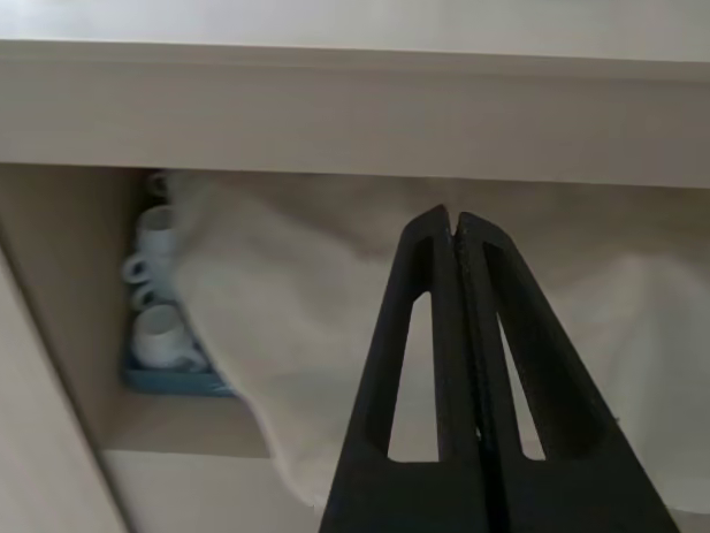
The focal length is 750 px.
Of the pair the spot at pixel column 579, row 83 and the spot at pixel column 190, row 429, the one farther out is the spot at pixel column 190, row 429.
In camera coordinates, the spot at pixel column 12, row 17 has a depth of 54 centimeters.
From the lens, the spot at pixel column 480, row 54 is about 48 centimeters away.
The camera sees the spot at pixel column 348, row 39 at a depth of 50 centimeters.
